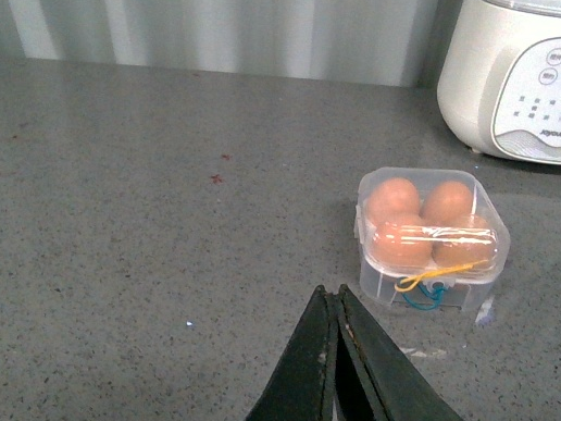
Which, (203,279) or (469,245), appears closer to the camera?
(469,245)

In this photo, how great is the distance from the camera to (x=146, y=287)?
0.318 metres

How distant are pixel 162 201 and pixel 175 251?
0.248 feet

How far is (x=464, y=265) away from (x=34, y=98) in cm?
59.0

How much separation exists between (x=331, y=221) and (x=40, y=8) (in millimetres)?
625

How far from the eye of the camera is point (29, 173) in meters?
0.438

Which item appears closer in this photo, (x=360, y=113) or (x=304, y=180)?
(x=304, y=180)

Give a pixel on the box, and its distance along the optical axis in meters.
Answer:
(429,237), 0.287 meters

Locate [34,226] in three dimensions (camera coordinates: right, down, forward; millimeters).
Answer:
(-209, 14, 368)

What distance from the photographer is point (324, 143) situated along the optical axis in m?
0.529

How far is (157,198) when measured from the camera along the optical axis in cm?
41.3

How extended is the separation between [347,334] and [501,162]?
505 millimetres

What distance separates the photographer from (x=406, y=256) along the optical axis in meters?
0.289

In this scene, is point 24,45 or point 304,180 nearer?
point 304,180

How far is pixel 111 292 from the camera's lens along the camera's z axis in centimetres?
31.2

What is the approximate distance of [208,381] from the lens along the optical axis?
0.258m

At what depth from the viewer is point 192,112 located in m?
0.586

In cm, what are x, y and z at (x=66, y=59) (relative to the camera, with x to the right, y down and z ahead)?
(-36.6, -25.9, 74.3)
